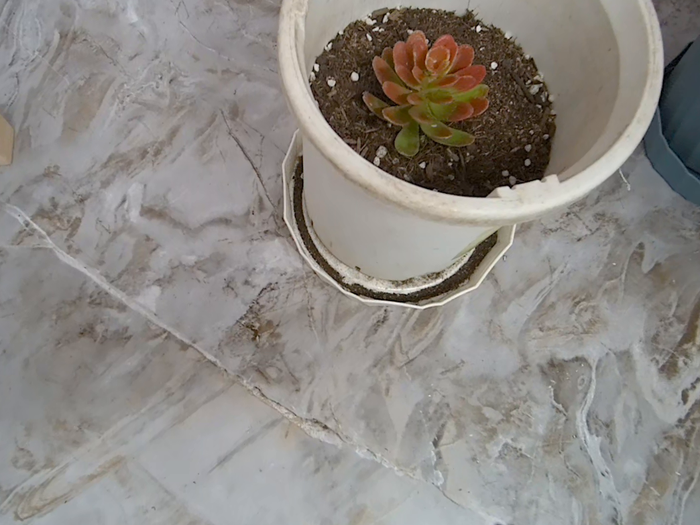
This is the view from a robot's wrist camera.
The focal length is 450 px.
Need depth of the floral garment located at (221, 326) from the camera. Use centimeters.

No floral garment visible

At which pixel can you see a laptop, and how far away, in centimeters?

Not in frame

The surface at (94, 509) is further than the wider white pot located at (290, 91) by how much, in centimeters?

5.1 centimeters

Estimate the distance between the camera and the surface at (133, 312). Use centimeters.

29.4 centimeters

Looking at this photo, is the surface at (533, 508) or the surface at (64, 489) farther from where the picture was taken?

The surface at (533, 508)

